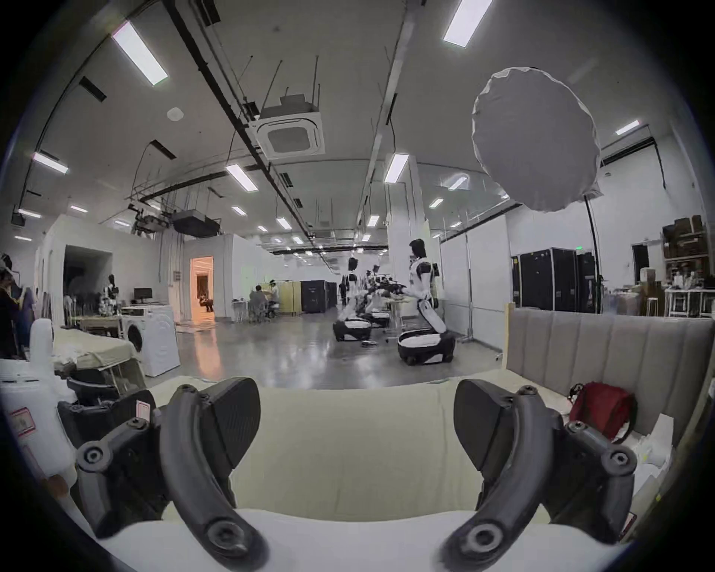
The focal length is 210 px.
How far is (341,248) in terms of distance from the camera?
858.6 cm

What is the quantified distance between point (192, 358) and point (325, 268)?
6396mm

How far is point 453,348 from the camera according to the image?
233.2cm

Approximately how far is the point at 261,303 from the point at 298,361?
4.102 meters

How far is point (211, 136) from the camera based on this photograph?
12.095 feet

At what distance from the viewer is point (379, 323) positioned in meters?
4.835

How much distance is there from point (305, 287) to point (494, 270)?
7.007m

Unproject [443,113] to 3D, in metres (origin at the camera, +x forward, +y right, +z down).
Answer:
(3.788, 2.136, -4.301)

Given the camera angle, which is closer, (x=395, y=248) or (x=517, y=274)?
(x=517, y=274)

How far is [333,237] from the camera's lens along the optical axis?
9.037 metres

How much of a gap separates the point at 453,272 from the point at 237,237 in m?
6.839

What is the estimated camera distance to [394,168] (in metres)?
3.939

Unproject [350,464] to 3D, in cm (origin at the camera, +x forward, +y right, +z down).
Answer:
(45.4, -1.9, 49.9)

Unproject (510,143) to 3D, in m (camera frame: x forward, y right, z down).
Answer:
(0.810, 0.872, -0.815)

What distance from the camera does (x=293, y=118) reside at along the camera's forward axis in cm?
219.1

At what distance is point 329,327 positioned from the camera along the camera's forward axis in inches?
214.39

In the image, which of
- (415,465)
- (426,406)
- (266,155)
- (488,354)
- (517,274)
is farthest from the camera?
(517,274)

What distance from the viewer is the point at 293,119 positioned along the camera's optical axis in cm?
220.7

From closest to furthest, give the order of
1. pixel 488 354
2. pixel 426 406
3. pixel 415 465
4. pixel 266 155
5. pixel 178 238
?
pixel 415 465, pixel 426 406, pixel 488 354, pixel 266 155, pixel 178 238

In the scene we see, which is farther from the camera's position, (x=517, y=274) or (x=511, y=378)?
(x=517, y=274)

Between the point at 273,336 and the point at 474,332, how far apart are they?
4107mm

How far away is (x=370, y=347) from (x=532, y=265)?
349.3cm

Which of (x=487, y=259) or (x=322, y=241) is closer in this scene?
(x=487, y=259)
